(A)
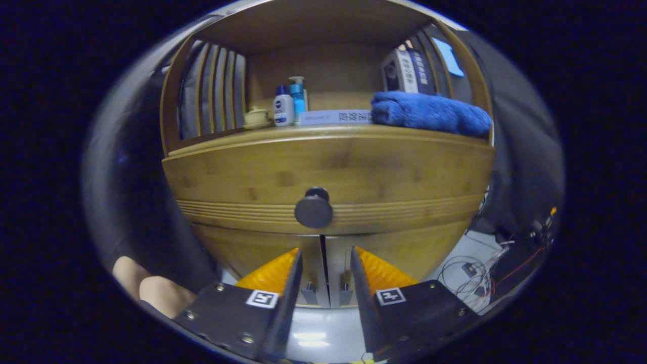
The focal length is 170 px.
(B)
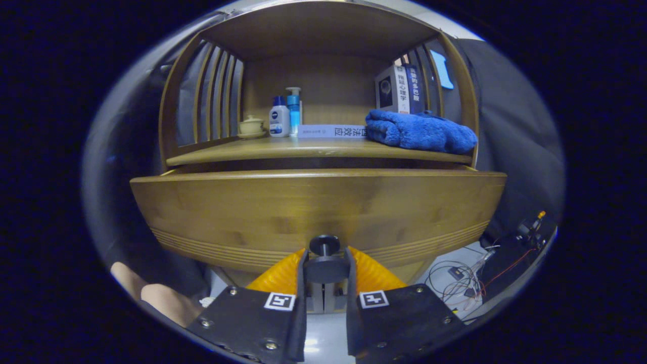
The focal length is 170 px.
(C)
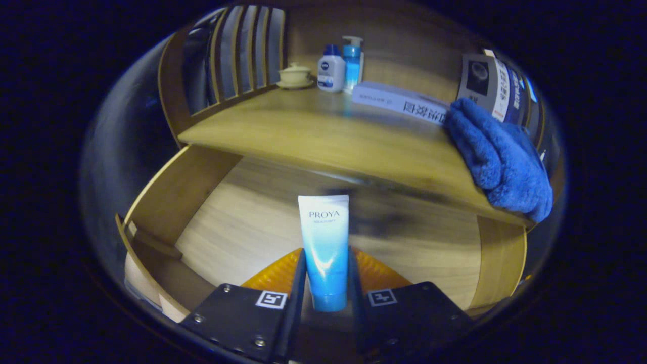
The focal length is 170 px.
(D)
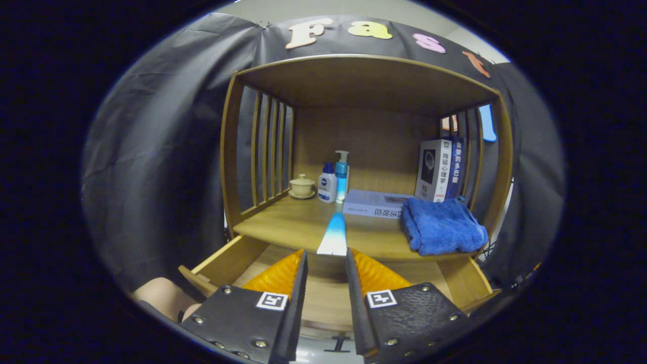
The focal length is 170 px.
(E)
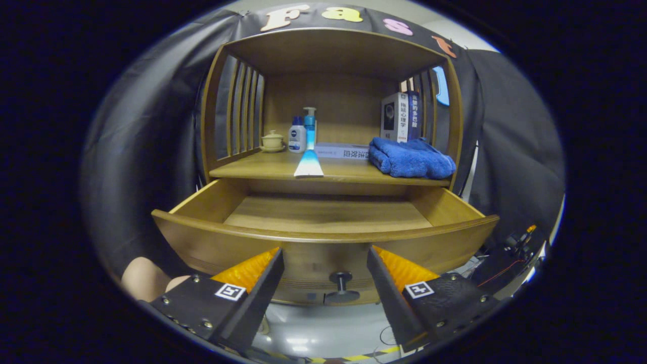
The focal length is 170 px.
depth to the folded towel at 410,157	28 centimetres.
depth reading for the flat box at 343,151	45 centimetres.
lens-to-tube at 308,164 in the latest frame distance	31 centimetres.
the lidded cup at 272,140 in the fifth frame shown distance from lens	50 centimetres.
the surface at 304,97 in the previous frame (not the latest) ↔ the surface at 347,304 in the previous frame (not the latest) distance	62 centimetres.
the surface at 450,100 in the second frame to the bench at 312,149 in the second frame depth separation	35 centimetres.
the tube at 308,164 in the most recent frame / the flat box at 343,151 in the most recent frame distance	18 centimetres.
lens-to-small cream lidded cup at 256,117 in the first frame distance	39 centimetres.
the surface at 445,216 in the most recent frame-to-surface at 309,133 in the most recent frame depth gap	23 centimetres.
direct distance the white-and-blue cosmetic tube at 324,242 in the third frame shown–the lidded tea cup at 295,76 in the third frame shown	36 centimetres.
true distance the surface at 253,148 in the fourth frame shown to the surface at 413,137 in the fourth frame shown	51 centimetres.
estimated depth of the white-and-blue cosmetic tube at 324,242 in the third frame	12 centimetres.
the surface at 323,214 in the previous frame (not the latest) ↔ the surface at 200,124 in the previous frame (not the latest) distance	65 centimetres.
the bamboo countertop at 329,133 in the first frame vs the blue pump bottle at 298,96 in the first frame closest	The bamboo countertop.
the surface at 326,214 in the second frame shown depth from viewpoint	13 centimetres.
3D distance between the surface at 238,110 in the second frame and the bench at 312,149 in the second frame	44 centimetres.
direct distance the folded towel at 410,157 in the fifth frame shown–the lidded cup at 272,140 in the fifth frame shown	42 centimetres.
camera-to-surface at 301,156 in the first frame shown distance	17 centimetres.
